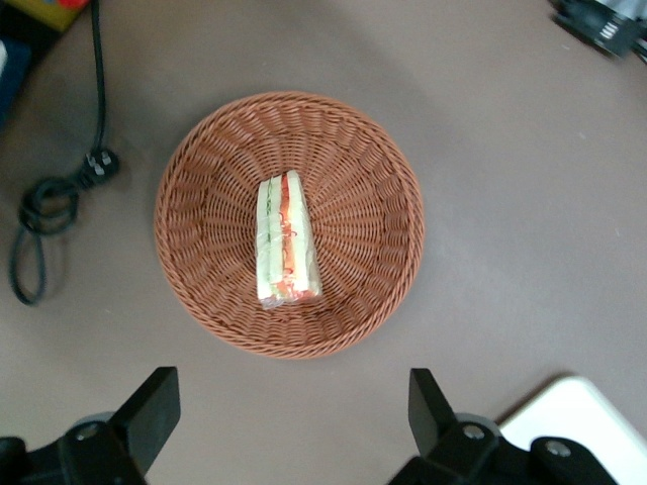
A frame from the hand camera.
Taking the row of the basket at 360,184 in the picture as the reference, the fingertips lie below it.
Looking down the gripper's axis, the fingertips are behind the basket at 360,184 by 30.8cm.
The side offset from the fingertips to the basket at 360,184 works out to 5.3cm right.
